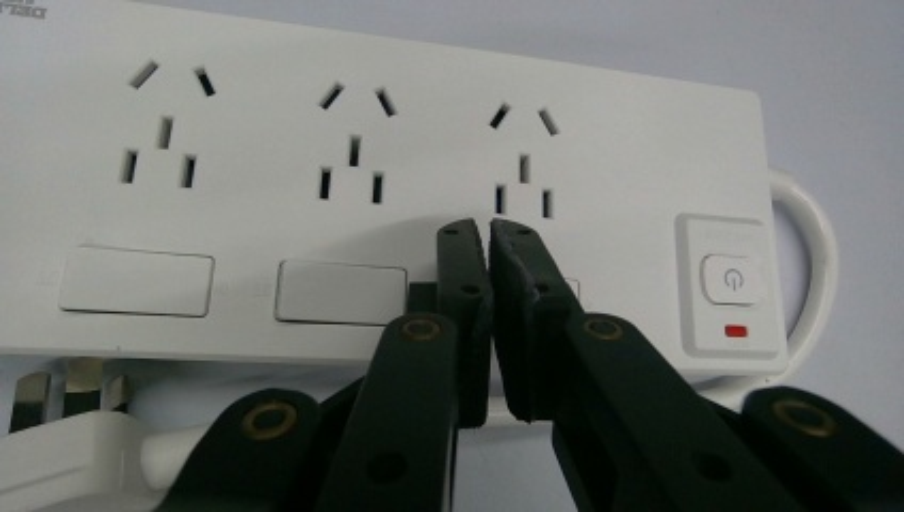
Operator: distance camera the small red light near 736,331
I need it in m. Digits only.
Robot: 0.122
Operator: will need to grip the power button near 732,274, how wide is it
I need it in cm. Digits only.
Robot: 1.3
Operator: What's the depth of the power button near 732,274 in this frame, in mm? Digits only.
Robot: 124
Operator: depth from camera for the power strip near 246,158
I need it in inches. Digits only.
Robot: 4.3
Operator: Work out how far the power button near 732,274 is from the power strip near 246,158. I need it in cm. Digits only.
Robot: 12.9
